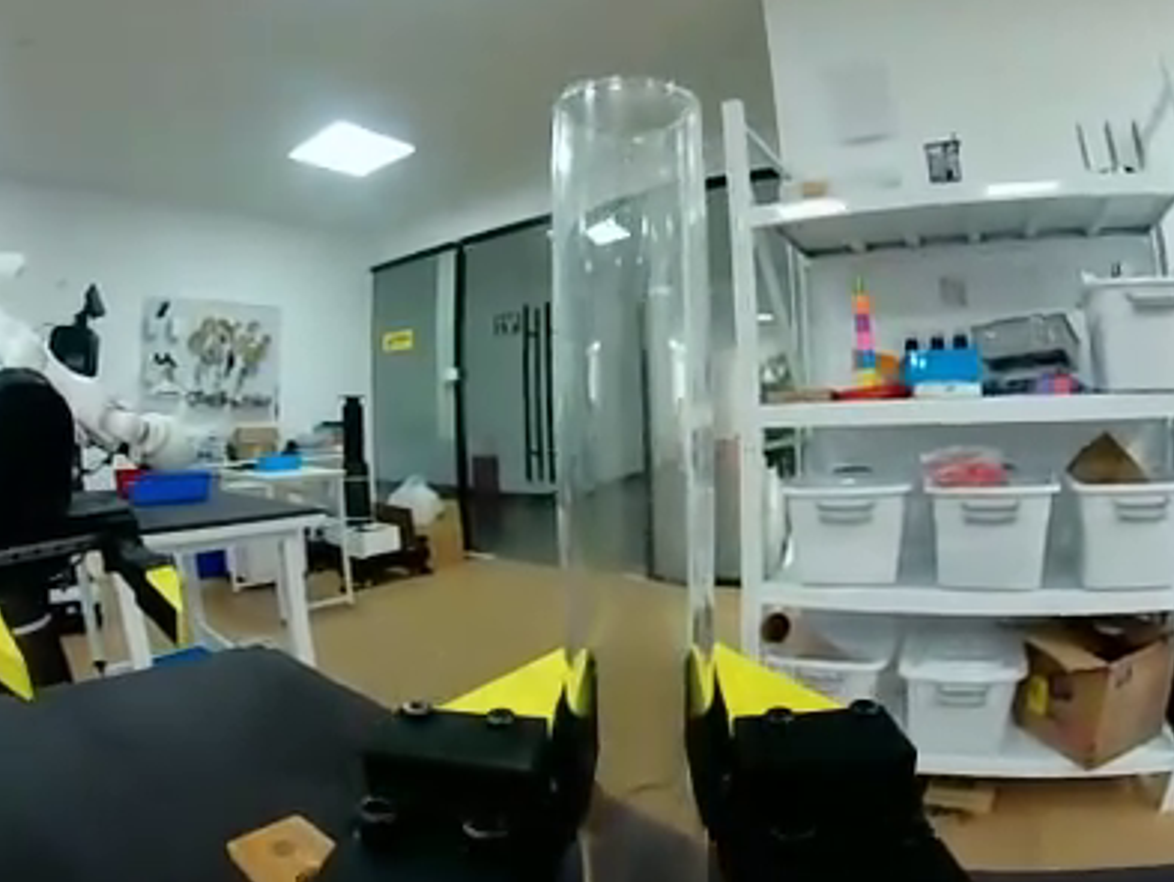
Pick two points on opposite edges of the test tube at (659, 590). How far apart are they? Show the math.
True span ≈ 2.3 cm
Edge pixels: (566, 593), (712, 589)
Apparent span = √((712 − 566)² + (593 − 589)²) = 146 px
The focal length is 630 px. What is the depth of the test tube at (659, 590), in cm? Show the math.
Distance from the camera = focal length × true span ÷ apparent span = 630 × 2.3 ÷ 146 = 9.9 cm
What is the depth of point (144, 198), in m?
3.510
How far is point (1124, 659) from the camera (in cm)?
101.0
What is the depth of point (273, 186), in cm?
400.6
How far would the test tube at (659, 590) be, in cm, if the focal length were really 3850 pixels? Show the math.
Distance from the camera = focal length × true span ÷ apparent span = 3850 × 2.3 ÷ 146 = 60.7 cm
